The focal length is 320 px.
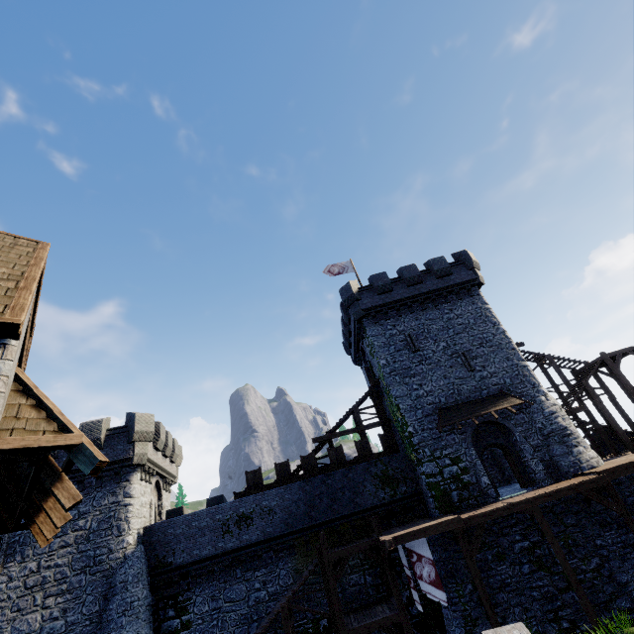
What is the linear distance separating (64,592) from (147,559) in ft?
12.7

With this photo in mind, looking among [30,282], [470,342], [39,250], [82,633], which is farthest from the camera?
[470,342]

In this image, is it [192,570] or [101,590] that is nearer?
[101,590]

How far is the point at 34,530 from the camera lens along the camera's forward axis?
6184mm

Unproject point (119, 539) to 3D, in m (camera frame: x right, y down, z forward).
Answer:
(-11.41, 12.84, 18.30)

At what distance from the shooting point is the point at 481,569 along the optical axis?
1636 cm

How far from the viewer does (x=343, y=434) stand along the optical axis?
23906 mm

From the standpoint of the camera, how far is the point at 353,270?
29.3m

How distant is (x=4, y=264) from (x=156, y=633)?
76.0 feet

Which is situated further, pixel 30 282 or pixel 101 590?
pixel 101 590

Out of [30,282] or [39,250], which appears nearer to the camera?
[30,282]

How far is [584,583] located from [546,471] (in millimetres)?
5168

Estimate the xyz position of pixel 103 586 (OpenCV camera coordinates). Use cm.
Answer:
(-1152, 1457, 1711)

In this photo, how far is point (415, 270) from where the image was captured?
1020 inches

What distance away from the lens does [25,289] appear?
4.10m

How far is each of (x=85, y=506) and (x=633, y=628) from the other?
25403 mm

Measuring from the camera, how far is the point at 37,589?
54.6 feet

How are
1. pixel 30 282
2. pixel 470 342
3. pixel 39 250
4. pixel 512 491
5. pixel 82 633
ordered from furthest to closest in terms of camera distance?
pixel 470 342 → pixel 512 491 → pixel 82 633 → pixel 39 250 → pixel 30 282

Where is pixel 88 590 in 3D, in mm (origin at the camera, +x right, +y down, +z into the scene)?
(-12200, 14635, 16938)

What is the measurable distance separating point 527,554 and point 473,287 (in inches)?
688

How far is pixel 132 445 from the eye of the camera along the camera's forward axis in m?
20.6

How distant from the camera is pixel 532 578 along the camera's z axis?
628 inches

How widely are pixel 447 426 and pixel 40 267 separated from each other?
21757mm
